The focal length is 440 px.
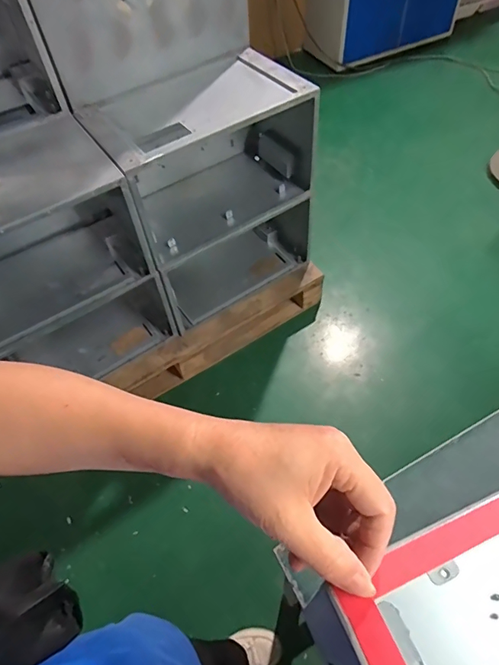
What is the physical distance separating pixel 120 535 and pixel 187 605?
26.2 cm

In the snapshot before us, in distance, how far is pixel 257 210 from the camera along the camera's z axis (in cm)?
128.8

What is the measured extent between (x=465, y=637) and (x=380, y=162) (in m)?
2.107

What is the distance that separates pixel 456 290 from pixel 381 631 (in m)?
1.736

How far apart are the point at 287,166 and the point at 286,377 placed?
67.9 centimetres

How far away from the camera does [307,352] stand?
151.8 centimetres

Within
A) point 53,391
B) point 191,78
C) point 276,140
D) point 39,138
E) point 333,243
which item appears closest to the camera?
point 53,391

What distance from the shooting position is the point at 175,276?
5.056 ft

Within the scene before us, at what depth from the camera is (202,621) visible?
1074mm

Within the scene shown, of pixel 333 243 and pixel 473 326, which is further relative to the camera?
pixel 333 243

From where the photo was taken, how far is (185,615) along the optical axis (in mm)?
1086

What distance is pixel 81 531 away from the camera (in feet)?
3.994

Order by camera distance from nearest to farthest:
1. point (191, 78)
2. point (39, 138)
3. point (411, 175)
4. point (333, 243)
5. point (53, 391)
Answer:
point (53, 391)
point (39, 138)
point (191, 78)
point (333, 243)
point (411, 175)

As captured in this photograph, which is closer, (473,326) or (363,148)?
(473,326)

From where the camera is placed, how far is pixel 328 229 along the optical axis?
1926 millimetres

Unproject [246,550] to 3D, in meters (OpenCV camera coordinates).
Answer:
(-0.007, 0.569, 1.152)

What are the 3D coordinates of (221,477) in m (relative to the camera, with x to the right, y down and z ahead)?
(-0.013, 0.070, 0.213)

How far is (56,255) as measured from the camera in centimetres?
131.8

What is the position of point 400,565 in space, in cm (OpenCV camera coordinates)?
(7.7, 11.9, 22.5)

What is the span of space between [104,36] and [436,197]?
1555mm

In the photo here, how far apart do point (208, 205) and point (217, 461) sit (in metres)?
1.160

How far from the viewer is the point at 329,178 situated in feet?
6.816

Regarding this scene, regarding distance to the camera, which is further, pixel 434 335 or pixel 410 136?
pixel 410 136
